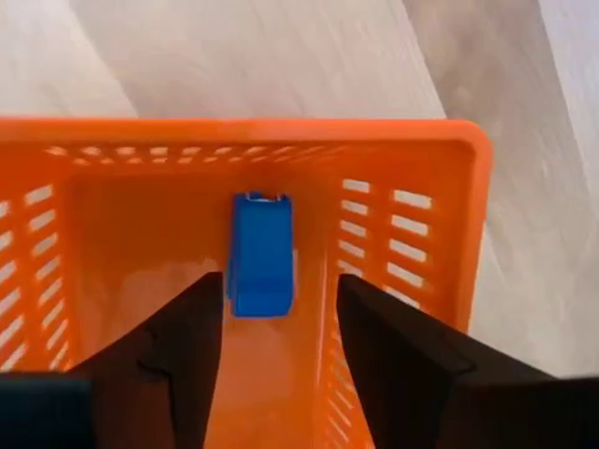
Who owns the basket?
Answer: Can't tell from the photo.
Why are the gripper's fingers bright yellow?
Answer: The gripper's fingers aren't yellow; they're black.
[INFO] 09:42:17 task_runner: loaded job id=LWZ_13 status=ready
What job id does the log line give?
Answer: The job id in the log line is LWZ_13.
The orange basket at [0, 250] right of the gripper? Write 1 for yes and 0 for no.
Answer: 0
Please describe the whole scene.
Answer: An orange plastic basket with slotted sides sits on a pale, wood-look surface, seen from above. A small blue rectangular object lies inside it. Two dark gripper fingers reach in from the bottom of the view.
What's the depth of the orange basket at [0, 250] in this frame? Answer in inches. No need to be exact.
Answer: 4 inches
